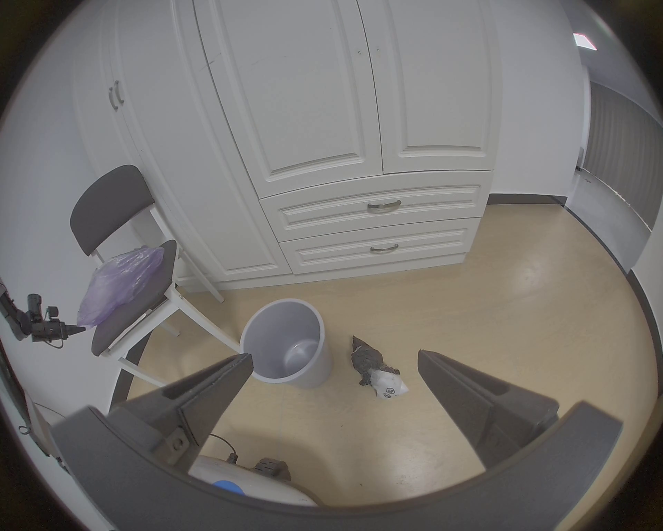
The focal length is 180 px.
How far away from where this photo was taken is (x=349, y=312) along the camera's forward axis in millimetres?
696

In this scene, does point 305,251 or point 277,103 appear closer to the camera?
point 277,103

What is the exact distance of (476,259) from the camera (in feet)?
2.42

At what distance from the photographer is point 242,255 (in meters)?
0.72

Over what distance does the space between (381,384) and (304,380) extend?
219 millimetres

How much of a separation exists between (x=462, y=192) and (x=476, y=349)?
538 millimetres

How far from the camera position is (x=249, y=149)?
1.408 ft

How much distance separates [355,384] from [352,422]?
0.12 meters

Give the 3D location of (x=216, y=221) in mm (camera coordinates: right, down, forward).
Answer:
(-436, -170, 599)

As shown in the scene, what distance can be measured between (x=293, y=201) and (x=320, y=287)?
41.3 centimetres

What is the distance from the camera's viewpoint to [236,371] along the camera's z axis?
71mm

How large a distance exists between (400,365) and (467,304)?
37.1 cm

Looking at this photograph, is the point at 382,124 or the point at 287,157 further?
the point at 287,157

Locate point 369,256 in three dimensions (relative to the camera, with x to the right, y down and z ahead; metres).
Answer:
(0.155, -0.039, 0.715)

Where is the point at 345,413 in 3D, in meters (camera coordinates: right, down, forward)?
(0.043, 0.443, 0.444)

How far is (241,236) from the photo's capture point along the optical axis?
65.2 cm

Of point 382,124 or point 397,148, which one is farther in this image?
point 397,148

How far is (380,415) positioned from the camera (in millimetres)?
421

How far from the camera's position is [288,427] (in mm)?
432

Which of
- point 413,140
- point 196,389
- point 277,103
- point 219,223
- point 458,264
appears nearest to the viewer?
point 196,389

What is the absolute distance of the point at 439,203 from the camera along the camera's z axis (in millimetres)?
534

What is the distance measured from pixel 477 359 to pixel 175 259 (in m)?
1.06

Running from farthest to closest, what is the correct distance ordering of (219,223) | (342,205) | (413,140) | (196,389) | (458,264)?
(458,264) > (219,223) > (342,205) > (413,140) > (196,389)
